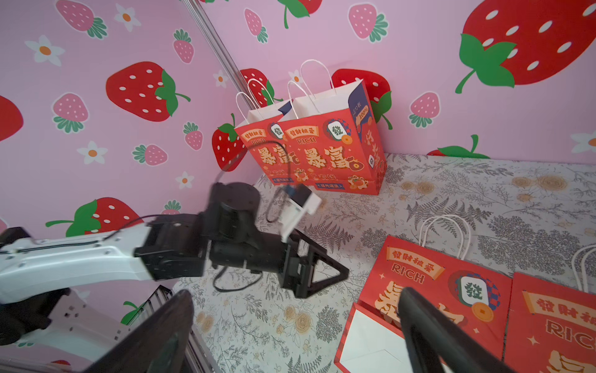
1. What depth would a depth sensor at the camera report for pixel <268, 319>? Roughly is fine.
510 mm.
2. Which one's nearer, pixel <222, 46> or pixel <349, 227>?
Pixel <349, 227>.
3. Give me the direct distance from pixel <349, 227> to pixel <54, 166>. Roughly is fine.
804 mm.
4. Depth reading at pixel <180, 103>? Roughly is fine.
740 mm.
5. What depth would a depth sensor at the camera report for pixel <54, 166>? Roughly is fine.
554 mm.
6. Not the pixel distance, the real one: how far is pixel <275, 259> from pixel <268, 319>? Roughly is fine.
296 mm.
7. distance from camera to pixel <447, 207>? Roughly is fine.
486 mm.
